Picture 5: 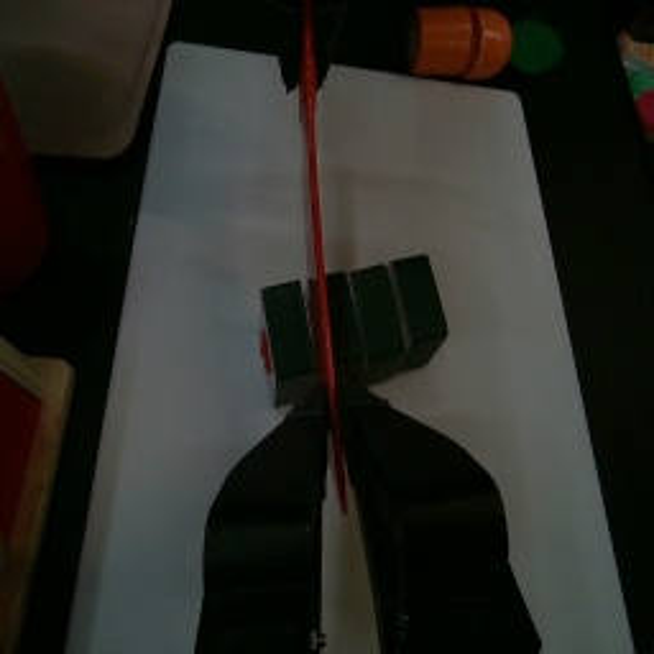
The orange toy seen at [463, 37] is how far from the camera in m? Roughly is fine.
0.25
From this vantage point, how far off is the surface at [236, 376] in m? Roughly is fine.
0.19
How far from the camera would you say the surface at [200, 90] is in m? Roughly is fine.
0.24
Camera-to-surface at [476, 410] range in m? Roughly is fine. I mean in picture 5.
0.19
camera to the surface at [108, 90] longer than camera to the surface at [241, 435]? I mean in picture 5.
yep
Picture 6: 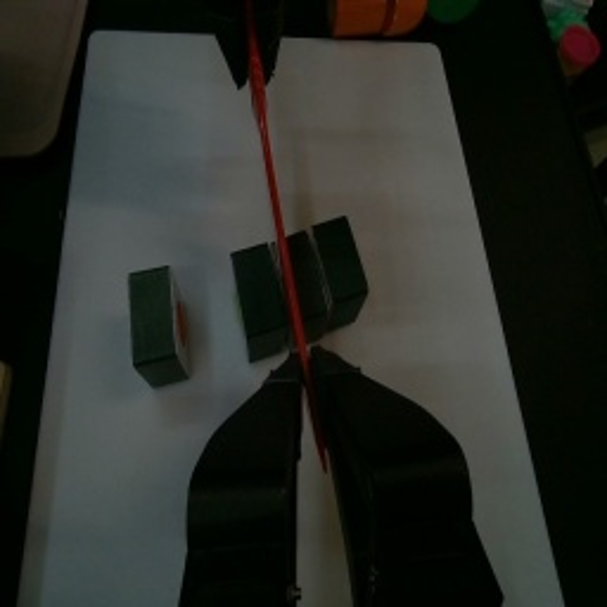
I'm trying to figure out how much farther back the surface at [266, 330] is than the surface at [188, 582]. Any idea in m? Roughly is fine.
0.09
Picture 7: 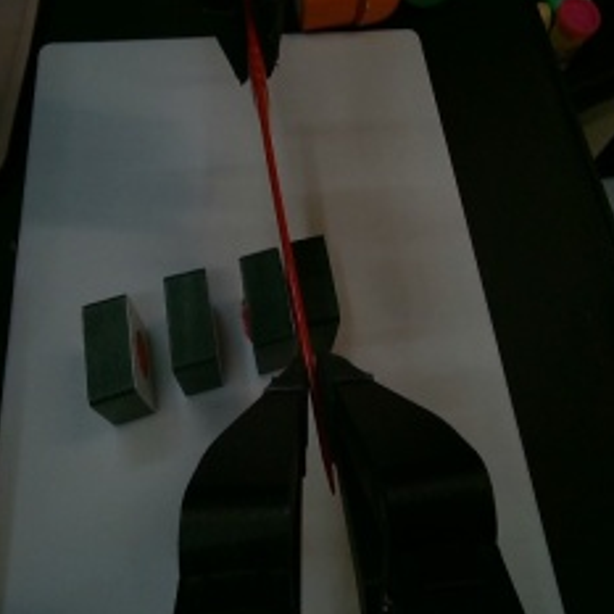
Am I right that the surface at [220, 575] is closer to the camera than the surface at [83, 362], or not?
yep
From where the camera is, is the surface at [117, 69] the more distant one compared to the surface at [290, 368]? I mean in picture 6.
yep
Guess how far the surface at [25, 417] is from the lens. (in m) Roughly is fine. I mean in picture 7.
0.18
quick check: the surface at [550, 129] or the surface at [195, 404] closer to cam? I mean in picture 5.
surface at [195, 404]
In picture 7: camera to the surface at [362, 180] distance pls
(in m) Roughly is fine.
0.23
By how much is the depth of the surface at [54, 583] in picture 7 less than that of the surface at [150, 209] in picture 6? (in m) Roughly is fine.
0.04
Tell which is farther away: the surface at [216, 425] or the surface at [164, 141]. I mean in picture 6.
surface at [164, 141]
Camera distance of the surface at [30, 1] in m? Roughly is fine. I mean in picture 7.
0.25
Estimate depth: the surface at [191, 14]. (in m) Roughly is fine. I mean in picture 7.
0.26
